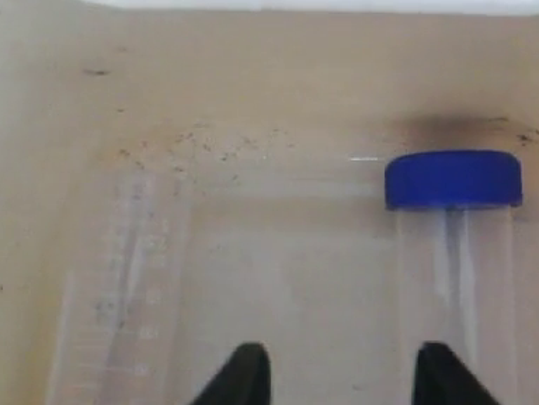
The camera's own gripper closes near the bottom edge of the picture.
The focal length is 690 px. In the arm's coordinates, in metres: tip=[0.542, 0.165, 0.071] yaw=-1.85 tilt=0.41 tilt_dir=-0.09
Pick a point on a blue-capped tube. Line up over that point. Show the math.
Blue-capped tube: at (452, 273)
Going straight down, the gripper lands at: (362, 339)
Gap right in the image ≈ 0.024 m
Gap up in the image ≈ 0.019 m
Image right, in the arm's axes = (cos(yaw), sin(yaw)) = (cos(-1.85), sin(-1.85)) = (-0.276, -0.961)
Image up, in the arm's axes = (-sin(yaw), cos(yaw)) = (0.961, -0.276)
Move = gap right × image right + gap up × image up = 0.024 × (-0.276, -0.961) + 0.019 × (0.961, -0.276) = (0.012, -0.028) m
New position = tip + move = (0.542, 0.165) + (0.012, -0.028) = (0.554, 0.137) m
Length of the move = √(0.012² + (-0.028)²) = 0.030 m
Lined up to begin with (within 0.02 m)? 0.030 ≥ 0.02, so no
